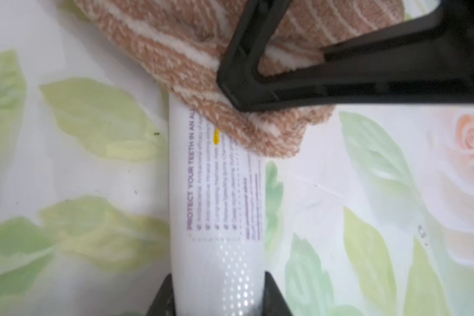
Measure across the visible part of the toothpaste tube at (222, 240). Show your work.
True span: about 2.9 cm
Edges: (171, 241), (263, 240)
Span in pixels = sqrt((263 - 171)^2 + (241 - 240)^2) = 92 px
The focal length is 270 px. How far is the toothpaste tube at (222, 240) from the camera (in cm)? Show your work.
Distance from the camera = focal length * true span / span in pixels = 270 * 2.9 / 92 = 8.5 cm
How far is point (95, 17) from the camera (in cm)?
8.7
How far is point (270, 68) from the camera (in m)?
0.090
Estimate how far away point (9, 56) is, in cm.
9.7
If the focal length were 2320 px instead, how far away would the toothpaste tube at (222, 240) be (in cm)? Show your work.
Distance from the camera = focal length * true span / span in pixels = 2320 * 2.9 / 92 = 73.1 cm
